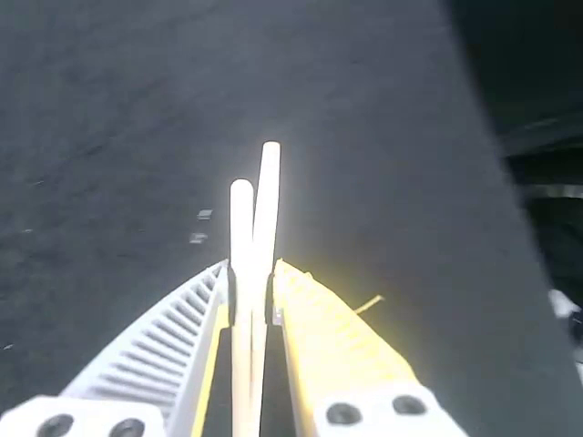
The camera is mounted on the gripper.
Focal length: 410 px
Input: What depth does the camera see the point at column 156, row 178 at?
Output: 0.276 m
Input: What depth does the camera see the point at column 145, row 249 at?
Output: 0.271 m
Input: What depth does the camera see the point at column 254, row 83 at?
Output: 0.307 m
Input: What depth does the camera see the point at column 168, row 261 at?
Output: 0.273 m
Input: What depth does the camera see the point at column 323, row 178 at?
Output: 0.321 m
Input: What depth does the camera see the point at column 531, row 264 at?
Output: 0.394 m
Input: Could you estimate how far the point at column 116, row 238 is from the camera?
Output: 0.267 m
Input: In three-dimensional space, how far apart are the point at column 323, row 178 and the point at column 168, row 261?
Output: 0.132 m
